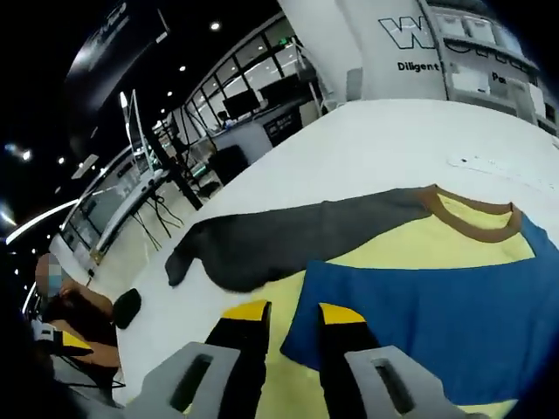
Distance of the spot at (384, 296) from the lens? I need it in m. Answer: 0.12 metres
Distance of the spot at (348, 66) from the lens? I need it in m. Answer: 1.48 metres
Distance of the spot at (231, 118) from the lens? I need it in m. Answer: 2.15 metres
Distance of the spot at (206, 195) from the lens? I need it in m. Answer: 2.80 metres
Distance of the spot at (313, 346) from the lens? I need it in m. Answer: 0.11 metres
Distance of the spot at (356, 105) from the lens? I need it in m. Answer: 0.66 metres
